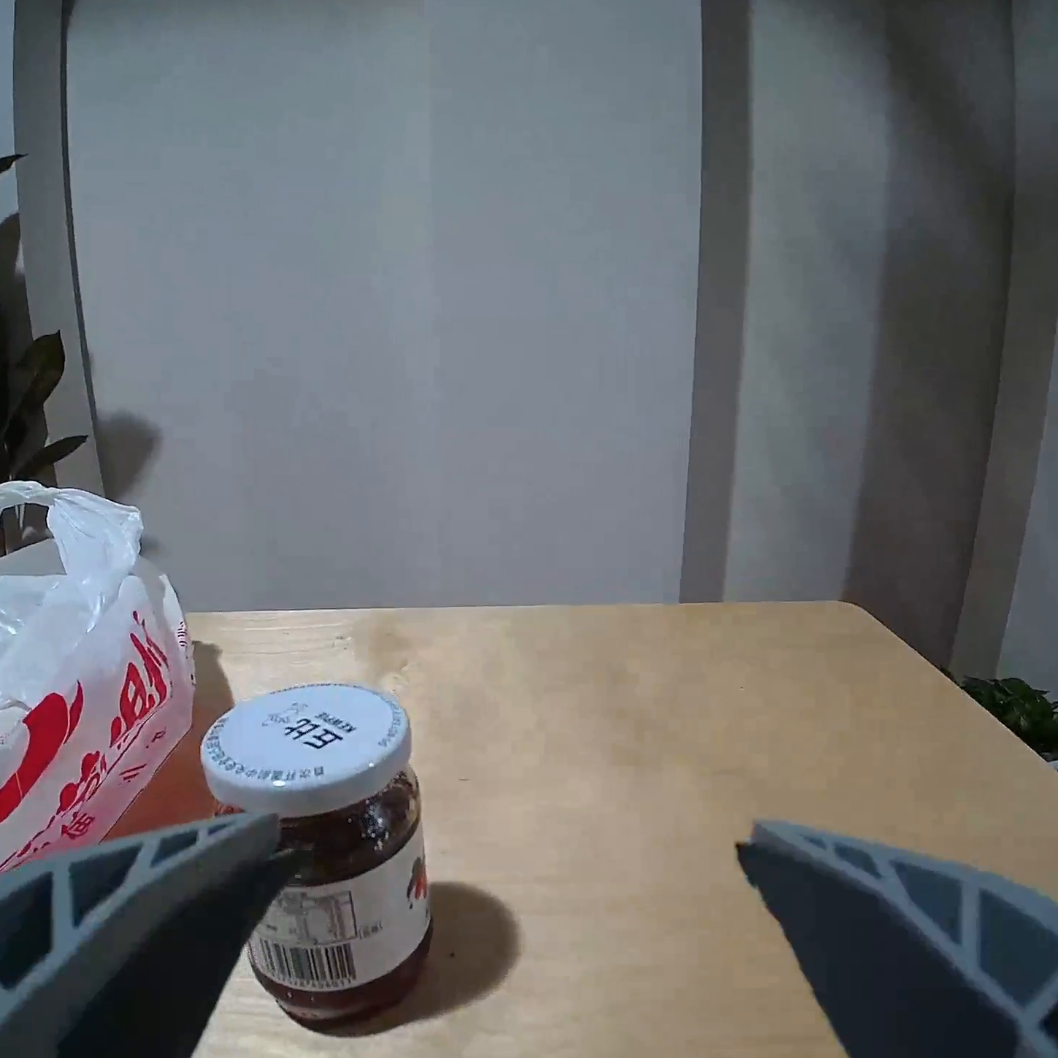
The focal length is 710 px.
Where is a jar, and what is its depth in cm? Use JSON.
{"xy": [318, 759], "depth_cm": 17.8}
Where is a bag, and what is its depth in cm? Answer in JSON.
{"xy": [78, 653], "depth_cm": 26.0}
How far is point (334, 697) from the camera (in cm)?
20.6
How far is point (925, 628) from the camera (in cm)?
176.0
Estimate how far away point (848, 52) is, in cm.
129.8
